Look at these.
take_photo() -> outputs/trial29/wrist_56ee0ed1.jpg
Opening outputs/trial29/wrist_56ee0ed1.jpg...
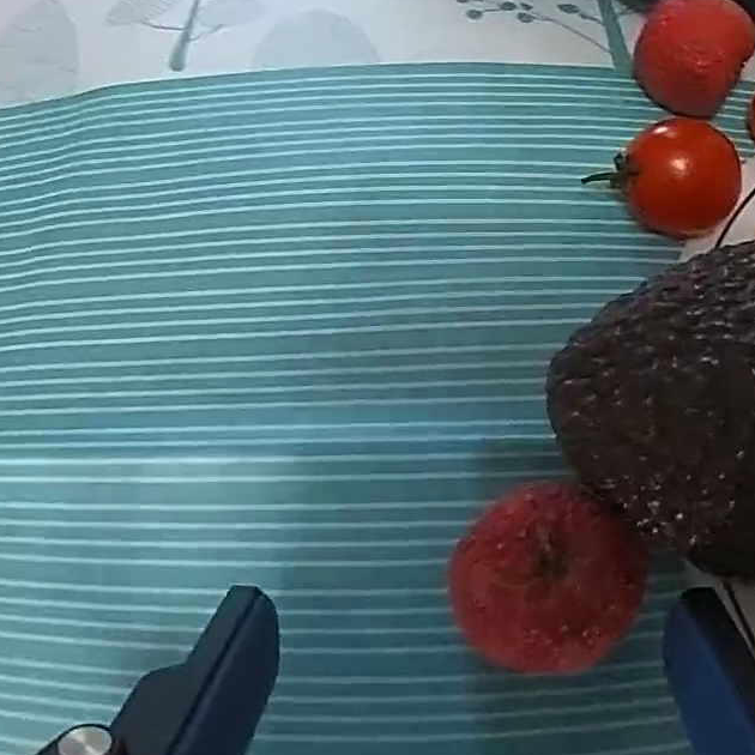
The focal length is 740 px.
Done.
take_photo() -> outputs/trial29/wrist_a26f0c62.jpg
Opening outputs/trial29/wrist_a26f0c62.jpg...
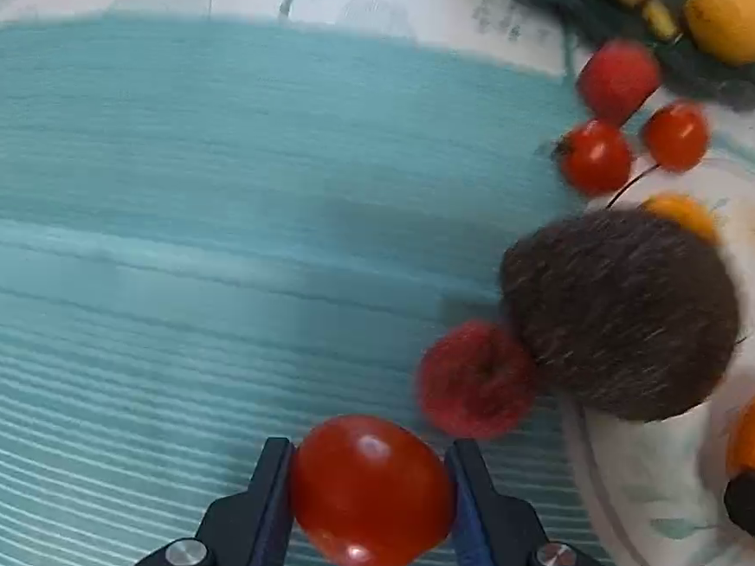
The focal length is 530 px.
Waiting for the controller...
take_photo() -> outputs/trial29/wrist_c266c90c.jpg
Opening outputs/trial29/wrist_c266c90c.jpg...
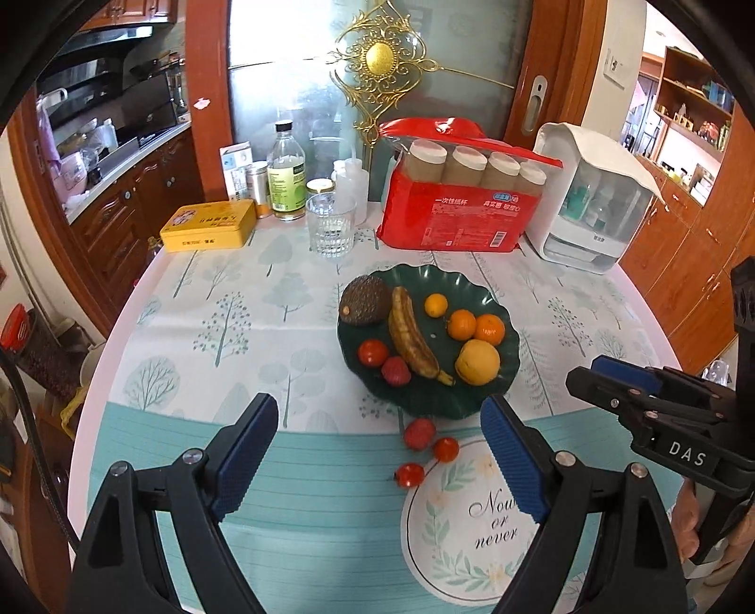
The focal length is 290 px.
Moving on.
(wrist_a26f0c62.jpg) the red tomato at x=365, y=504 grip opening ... 3.1 cm
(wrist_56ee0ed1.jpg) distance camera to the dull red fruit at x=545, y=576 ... 11.2 cm
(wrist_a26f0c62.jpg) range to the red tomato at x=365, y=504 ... 9.8 cm
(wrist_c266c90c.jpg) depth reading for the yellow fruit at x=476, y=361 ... 31.2 cm
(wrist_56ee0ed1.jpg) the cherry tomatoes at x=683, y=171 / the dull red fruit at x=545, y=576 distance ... 9.4 cm
